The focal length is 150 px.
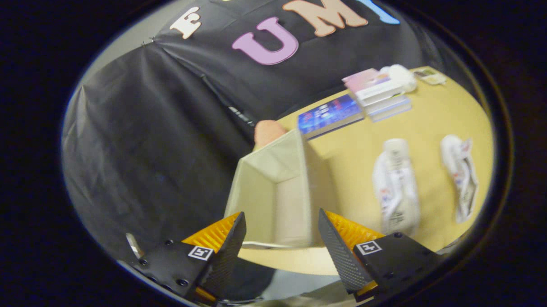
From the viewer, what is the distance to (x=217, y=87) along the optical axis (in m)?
0.808

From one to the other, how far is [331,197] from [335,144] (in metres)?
0.217

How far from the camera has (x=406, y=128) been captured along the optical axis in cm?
29.2

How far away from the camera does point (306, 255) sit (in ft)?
0.856

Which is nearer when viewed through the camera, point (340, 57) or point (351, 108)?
point (351, 108)

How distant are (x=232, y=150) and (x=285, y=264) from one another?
2.320 ft

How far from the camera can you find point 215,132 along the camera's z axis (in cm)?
78.5

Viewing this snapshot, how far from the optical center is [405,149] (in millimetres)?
174

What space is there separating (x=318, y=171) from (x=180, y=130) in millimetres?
672

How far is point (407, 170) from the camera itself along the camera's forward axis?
7.21 inches

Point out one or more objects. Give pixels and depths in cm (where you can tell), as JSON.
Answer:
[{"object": "blue book", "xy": [330, 116], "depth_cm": 49.4}, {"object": "yellow table", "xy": [439, 120]}, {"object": "storage box", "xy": [278, 193], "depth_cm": 44.1}]

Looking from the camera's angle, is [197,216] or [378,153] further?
[197,216]

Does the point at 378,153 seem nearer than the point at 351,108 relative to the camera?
Yes

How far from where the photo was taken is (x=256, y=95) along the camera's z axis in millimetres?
836

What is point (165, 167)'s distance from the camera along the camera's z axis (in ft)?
1.740

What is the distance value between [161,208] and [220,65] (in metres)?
0.907

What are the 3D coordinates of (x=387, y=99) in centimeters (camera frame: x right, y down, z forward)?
(34.9, -19.9, 32.7)

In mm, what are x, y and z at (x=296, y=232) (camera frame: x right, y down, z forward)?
(56, 224, 317)
